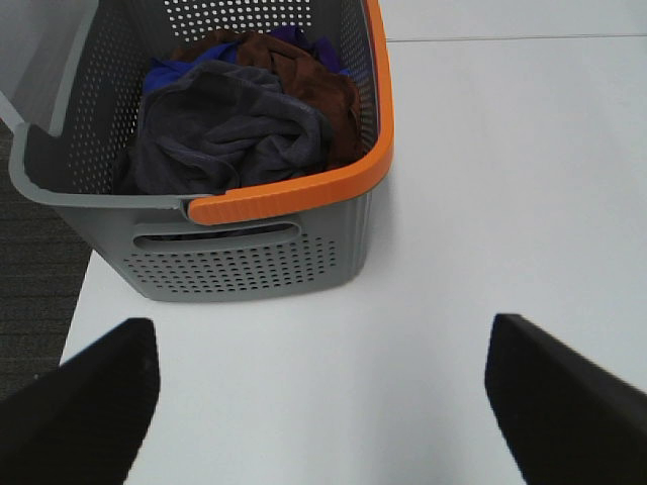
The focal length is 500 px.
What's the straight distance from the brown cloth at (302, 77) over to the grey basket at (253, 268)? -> ~22.4 cm
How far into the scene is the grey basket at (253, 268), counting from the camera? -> ~39.9 cm
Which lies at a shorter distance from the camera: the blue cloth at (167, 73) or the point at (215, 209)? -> The point at (215, 209)
